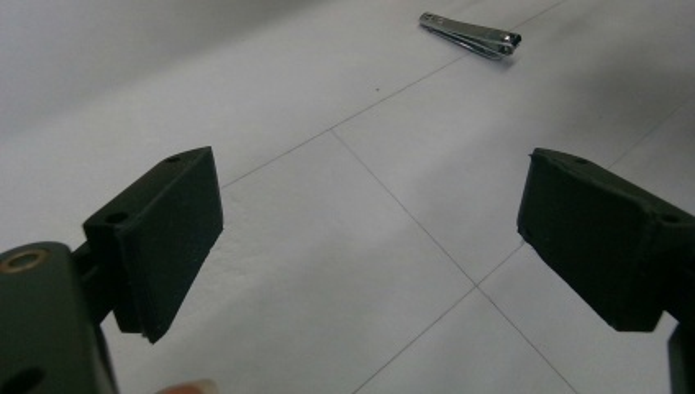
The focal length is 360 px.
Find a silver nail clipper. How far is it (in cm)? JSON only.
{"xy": [494, 43], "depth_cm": 18.7}
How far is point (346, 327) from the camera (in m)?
0.123
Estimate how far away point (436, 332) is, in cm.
12.4
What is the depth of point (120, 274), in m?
0.063
